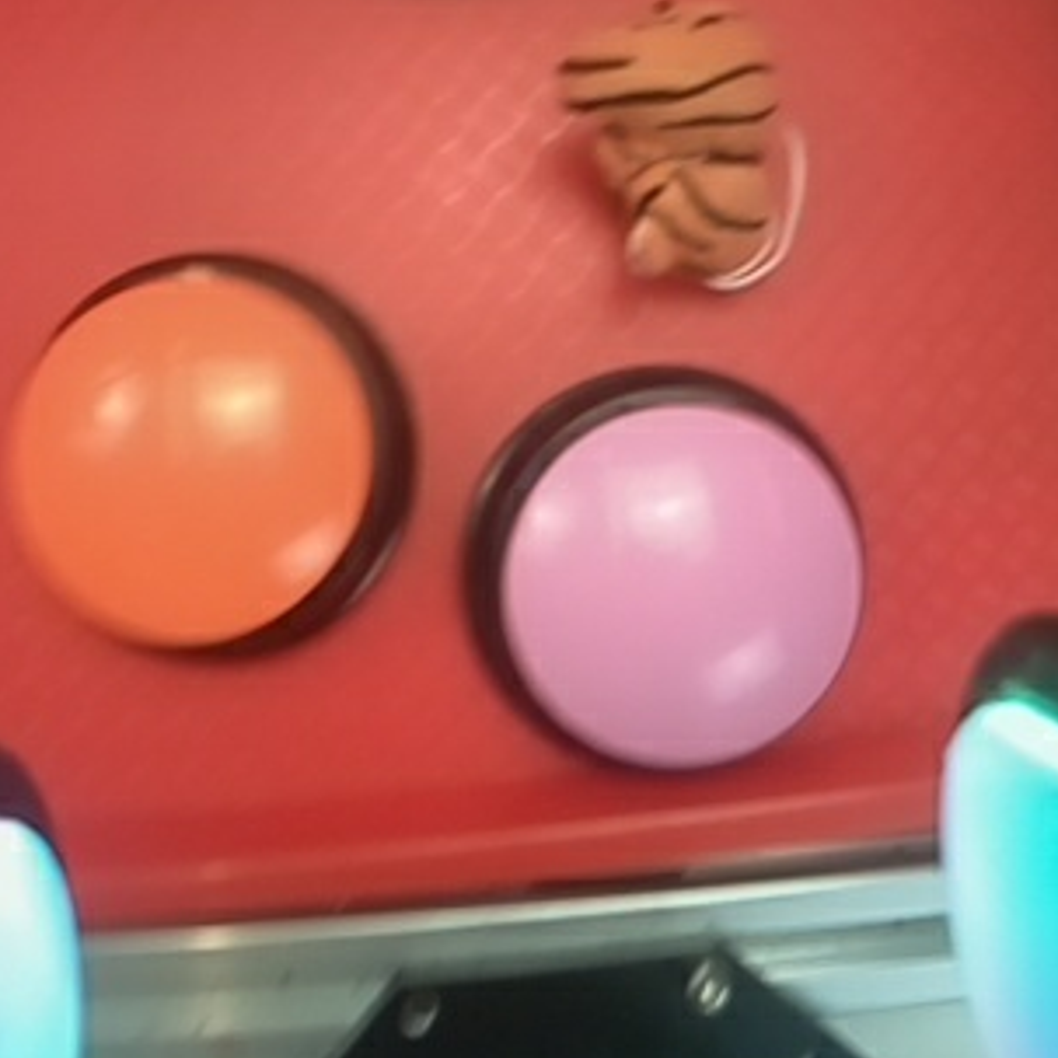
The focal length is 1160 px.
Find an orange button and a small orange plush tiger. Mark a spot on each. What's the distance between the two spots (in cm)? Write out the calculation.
Orange button: at (193, 431), depth ~ 22.6 cm
Small orange plush tiger: at (696, 151), depth ~ 23.0 cm
Difference in the image plane ~ 11.4 cm
Depth difference = 23.0 - 22.6 = 0.4 cm
Straight-line distance = sqrt(difference in the image plane**2 + depth difference**2) = sqrt(11.4**2 + 0.4**2) = 11.4 cm
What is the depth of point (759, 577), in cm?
22.6
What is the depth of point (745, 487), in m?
0.23
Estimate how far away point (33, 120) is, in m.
0.26
